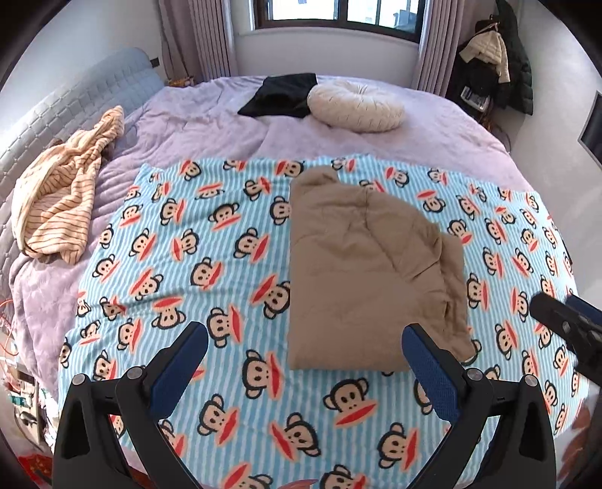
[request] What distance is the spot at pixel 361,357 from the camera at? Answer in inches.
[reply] 9.9 in
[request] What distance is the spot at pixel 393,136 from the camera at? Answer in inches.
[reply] 27.1 in
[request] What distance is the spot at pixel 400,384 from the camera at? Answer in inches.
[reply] 12.1 in
